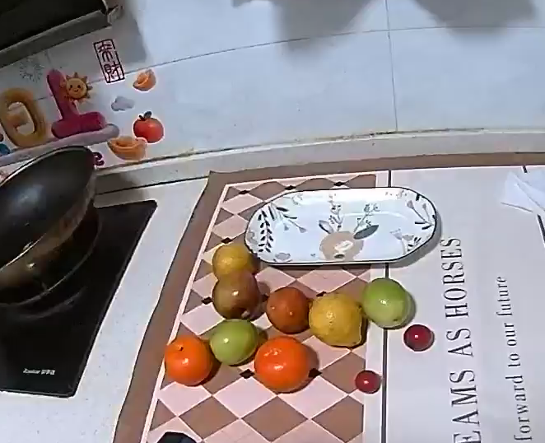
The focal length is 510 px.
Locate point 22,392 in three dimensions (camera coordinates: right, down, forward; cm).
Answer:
(-39.4, 23.3, 67.8)

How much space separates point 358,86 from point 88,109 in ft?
1.654

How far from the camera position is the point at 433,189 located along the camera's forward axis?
0.774m

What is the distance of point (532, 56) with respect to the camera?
0.695 meters

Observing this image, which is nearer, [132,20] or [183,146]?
[132,20]

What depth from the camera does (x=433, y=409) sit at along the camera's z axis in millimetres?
498

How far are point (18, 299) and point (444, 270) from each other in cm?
64.8

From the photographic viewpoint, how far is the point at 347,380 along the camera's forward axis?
559 millimetres

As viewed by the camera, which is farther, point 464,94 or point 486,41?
point 464,94

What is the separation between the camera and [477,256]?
64.7 cm

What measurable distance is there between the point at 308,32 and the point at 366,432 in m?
0.577

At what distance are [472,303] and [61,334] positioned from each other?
1.996 feet

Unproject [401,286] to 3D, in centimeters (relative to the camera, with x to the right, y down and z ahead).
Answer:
(15.3, 7.8, 59.1)

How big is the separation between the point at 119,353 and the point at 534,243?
602mm

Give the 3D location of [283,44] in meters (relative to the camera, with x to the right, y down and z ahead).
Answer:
(0.006, -0.279, 0.776)

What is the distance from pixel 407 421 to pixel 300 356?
0.138m

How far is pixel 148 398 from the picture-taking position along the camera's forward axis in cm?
61.4

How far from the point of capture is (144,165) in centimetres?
97.7

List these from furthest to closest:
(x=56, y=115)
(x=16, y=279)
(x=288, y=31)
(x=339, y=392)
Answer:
(x=56, y=115), (x=288, y=31), (x=16, y=279), (x=339, y=392)

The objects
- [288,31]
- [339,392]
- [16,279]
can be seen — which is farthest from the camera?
[288,31]

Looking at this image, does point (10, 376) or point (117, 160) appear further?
point (117, 160)

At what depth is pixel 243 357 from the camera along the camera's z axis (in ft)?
1.967

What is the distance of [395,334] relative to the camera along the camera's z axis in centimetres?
58.8
